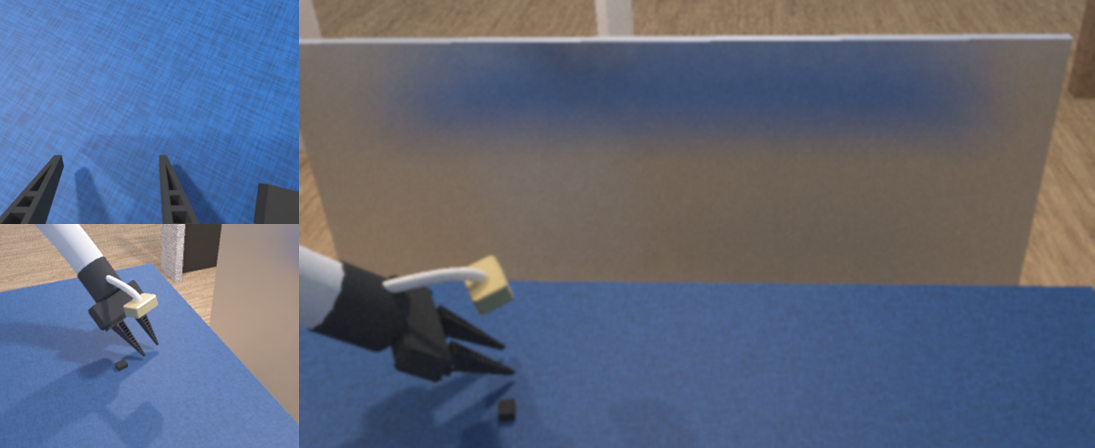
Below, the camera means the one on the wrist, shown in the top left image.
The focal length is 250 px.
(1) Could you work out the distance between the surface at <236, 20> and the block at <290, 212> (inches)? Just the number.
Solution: 3.9
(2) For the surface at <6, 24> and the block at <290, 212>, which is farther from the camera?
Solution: surface at <6, 24>
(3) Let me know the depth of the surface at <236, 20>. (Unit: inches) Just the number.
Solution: 5.4
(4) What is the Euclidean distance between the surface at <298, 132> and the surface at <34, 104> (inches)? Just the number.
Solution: 5.2
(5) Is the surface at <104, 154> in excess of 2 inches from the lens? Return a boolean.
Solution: true
